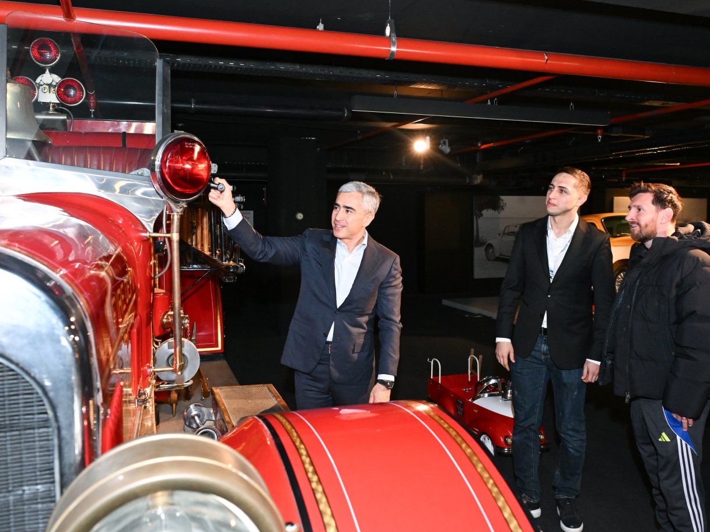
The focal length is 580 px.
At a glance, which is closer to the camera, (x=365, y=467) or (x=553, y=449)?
(x=365, y=467)

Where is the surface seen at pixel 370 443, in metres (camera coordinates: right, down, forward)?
(0.04, 0.47, 1.54)

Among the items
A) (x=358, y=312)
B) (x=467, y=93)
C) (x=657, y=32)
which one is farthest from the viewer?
(x=467, y=93)

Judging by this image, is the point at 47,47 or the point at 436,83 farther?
the point at 436,83

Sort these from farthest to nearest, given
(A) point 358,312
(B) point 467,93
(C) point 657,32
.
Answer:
(B) point 467,93
(C) point 657,32
(A) point 358,312

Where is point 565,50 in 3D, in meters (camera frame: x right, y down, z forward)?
(2.10, -2.16, 5.92)

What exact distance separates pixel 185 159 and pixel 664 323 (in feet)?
7.56

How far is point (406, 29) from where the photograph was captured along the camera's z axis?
523cm

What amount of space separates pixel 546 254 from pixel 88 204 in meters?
2.47

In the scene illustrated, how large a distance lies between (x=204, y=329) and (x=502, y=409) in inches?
120

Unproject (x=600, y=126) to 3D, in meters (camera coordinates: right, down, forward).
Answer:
(2.93, -1.68, 7.10)

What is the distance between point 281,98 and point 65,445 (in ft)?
22.1

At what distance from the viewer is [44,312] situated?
94cm

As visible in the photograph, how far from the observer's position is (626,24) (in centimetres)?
513

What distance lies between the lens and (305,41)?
4071 mm

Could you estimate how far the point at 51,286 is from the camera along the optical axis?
0.96m

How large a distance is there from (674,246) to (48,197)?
8.80ft

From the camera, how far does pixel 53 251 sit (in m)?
1.11

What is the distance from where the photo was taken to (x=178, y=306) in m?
1.64

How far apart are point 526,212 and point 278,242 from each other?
12.6m

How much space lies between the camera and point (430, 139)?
10.9 m

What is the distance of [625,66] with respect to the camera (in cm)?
490

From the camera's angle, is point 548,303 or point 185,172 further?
point 548,303
